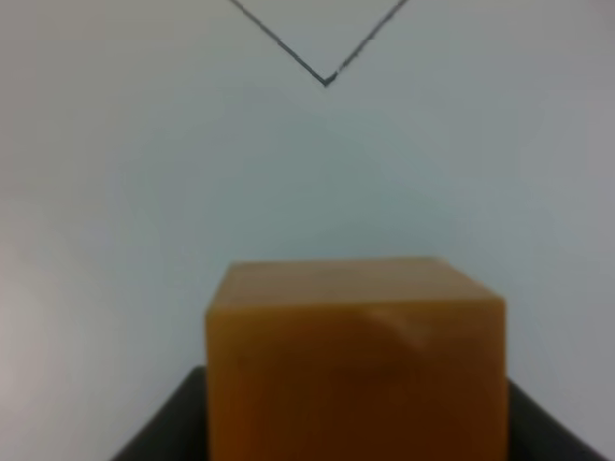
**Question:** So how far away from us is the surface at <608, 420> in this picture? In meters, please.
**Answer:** 0.091

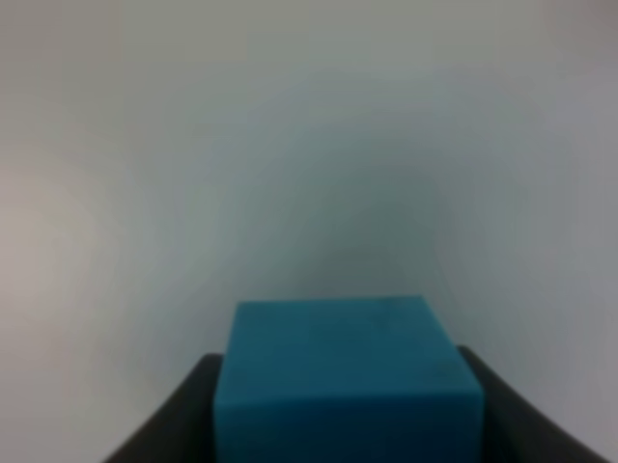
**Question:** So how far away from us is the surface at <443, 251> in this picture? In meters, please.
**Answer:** 0.261

